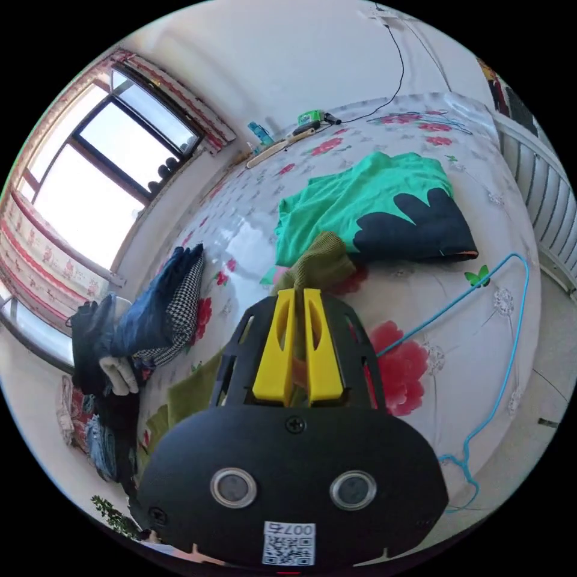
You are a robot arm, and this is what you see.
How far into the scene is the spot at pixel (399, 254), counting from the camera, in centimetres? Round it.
Around 18 centimeters.
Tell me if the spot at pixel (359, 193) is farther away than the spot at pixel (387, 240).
Yes.
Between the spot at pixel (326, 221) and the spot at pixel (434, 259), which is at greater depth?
The spot at pixel (326, 221).
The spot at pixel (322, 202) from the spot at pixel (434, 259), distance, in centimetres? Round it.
Around 20 centimeters.
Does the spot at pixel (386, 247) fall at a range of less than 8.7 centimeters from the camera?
No.
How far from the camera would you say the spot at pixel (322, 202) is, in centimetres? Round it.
Around 27 centimeters.
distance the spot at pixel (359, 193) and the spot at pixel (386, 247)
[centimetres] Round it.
Around 12 centimeters.
